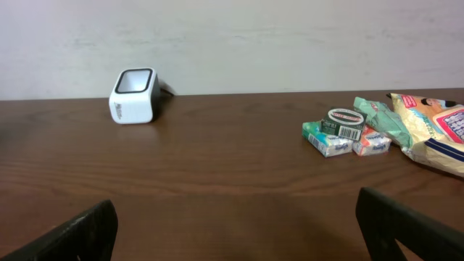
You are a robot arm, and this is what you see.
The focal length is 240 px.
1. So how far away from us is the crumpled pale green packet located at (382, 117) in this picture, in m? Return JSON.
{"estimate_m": 0.385}
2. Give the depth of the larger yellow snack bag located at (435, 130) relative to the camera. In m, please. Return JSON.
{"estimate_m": 0.369}
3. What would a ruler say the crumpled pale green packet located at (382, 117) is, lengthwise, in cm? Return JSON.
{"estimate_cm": 12.3}
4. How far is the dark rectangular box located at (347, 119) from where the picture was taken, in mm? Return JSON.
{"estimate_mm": 379}
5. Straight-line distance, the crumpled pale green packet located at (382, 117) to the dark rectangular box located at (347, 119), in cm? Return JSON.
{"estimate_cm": 6.2}
